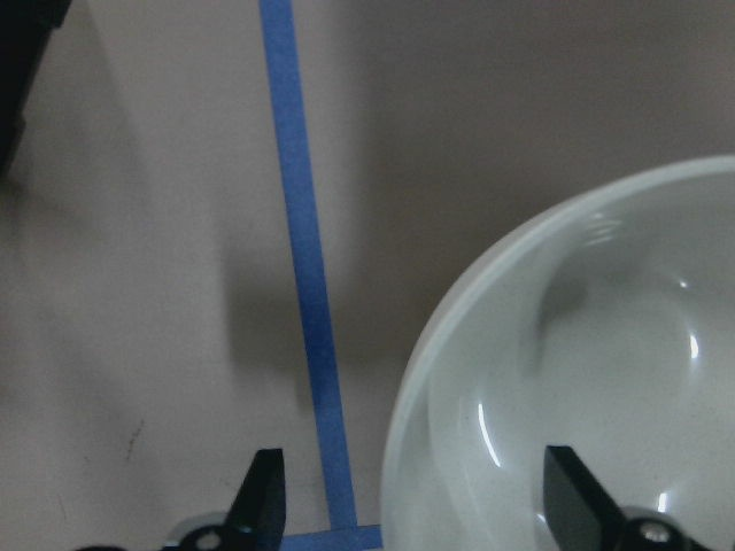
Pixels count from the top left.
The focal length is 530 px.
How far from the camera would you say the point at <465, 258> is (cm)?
18.4
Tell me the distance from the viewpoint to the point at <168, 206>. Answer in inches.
7.0
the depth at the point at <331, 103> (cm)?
17.3
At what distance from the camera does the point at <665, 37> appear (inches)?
6.8
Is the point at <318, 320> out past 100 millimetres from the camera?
yes
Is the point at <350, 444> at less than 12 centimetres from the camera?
no
